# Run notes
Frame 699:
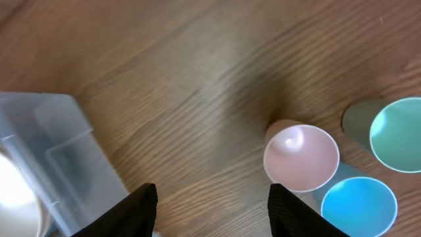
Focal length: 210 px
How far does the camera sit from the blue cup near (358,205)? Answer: 25.8 cm
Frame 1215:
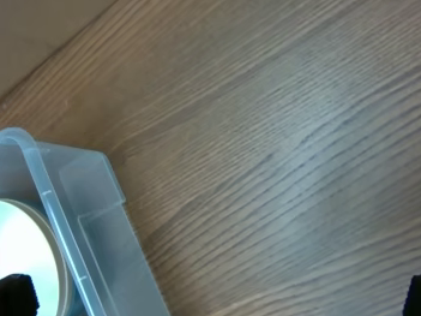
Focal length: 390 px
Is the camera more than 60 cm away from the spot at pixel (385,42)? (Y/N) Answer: N
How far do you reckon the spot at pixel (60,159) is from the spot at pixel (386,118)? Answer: 31.6 cm
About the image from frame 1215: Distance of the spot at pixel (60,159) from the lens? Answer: 38.3 cm
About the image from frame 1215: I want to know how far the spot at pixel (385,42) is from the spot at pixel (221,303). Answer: 31.4 cm
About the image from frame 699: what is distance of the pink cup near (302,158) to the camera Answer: 27.9 cm
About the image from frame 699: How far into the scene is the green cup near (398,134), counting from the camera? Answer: 26.2 cm
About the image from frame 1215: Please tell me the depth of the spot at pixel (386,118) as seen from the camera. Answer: 36.3 cm
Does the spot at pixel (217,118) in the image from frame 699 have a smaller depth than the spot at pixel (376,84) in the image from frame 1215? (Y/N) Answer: Y
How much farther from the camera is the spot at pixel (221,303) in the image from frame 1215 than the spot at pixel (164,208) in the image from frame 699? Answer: 7.2 cm
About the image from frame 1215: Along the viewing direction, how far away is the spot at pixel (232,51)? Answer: 41.7 cm
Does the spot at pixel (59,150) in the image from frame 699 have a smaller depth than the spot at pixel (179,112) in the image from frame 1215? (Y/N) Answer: Y
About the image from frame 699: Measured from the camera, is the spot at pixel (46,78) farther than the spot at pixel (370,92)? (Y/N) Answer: Y
